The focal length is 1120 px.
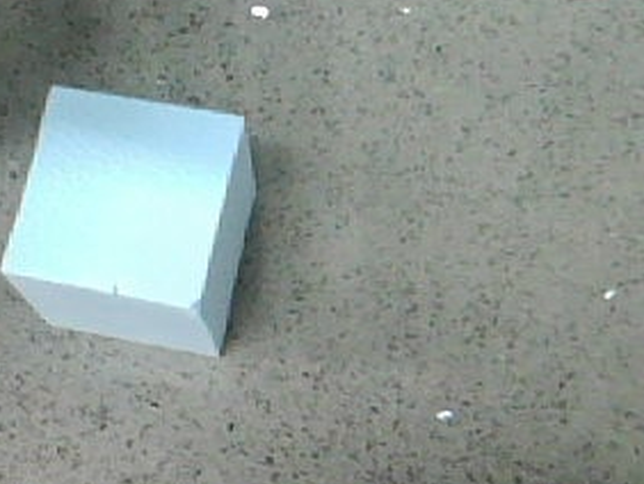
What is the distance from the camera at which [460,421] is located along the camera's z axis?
36.0cm

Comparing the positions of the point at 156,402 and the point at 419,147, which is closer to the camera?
the point at 156,402

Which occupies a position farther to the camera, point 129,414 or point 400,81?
point 400,81

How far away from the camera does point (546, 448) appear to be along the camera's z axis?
35.7 cm

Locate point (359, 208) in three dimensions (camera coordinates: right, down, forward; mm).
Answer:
(13, -11, 384)

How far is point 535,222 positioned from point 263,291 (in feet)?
0.303

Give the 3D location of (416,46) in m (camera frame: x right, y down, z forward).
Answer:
(0.033, -0.068, 0.405)

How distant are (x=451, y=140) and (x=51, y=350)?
15.3 centimetres

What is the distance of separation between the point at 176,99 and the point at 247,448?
127mm

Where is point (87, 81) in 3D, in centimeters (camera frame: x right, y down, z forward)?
(-8.4, -5.8, 40.0)

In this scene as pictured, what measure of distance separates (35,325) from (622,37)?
0.223m

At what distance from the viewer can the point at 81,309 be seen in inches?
13.28

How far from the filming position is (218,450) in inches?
14.01

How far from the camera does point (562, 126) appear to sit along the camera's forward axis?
0.395 metres

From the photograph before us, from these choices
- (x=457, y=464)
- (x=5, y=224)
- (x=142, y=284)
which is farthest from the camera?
(x=5, y=224)

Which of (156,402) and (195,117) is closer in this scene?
(195,117)

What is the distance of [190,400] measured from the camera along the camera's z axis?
0.361 m

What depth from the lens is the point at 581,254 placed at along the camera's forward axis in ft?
1.243

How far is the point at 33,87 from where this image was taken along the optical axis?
1.311 ft

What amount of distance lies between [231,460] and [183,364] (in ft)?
0.116

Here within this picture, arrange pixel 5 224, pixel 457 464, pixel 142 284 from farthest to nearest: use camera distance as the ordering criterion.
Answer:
pixel 5 224 > pixel 457 464 > pixel 142 284

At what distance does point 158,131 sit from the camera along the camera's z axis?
0.323 meters

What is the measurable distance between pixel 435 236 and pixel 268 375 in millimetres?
73
